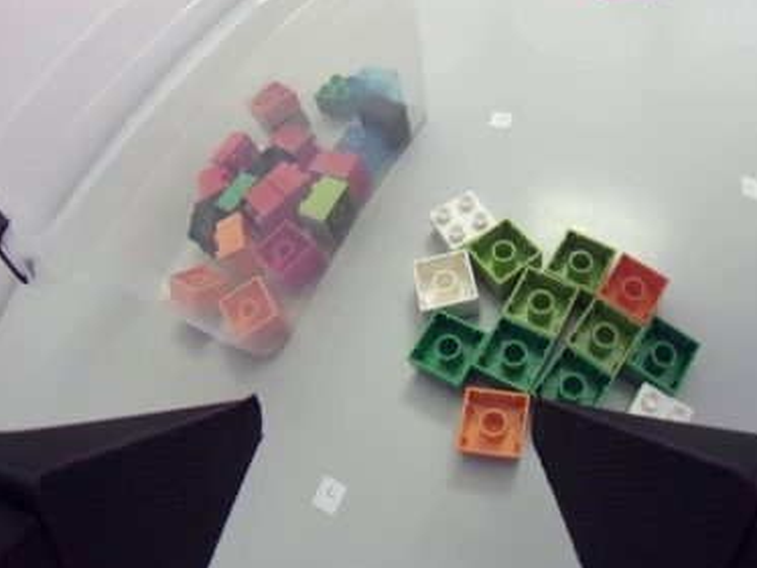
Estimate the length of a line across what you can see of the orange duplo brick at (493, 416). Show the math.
Real size ~ 3.2 cm
Edge pixels: (488, 455), (497, 390)
Apparent size = sqrt((497 - 488)**2 + (455 - 390)**2) = 66 px
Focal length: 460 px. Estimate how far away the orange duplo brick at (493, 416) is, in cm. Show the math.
Depth = focal length * real size / apparent size = 460 * 3.2 / 66 = 22.3 cm
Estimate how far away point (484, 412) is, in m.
0.22
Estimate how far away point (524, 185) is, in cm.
29.3
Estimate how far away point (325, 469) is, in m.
0.24
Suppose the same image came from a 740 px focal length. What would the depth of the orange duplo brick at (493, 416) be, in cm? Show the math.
Depth = focal length * real size / apparent size = 740 * 3.2 / 66 = 35.9 cm
